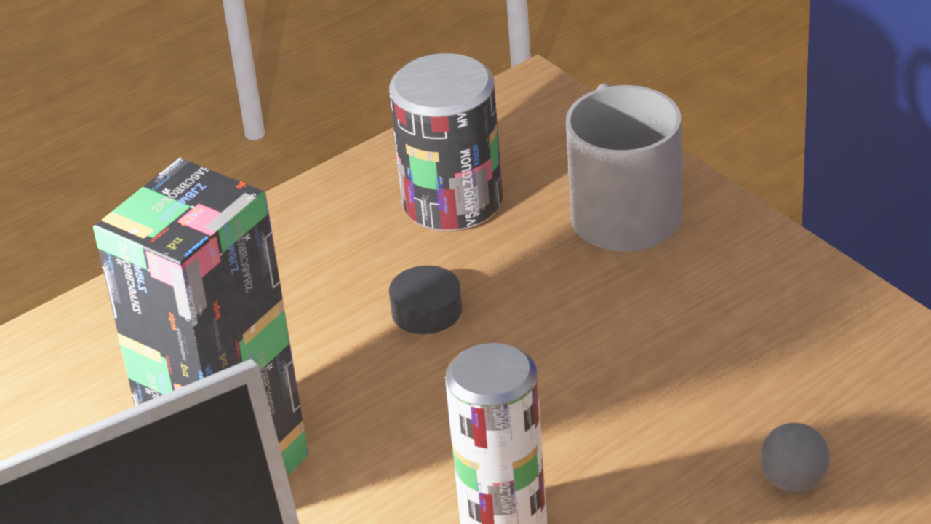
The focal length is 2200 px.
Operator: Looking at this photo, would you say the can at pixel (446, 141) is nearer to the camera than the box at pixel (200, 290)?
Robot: no
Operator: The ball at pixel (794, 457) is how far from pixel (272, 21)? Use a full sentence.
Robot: The real-world distance between pixel (272, 21) and the ball at pixel (794, 457) is approximately 207 centimeters.
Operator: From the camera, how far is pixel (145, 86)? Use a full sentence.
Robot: Pixel (145, 86) has a depth from the camera of 318 centimeters.
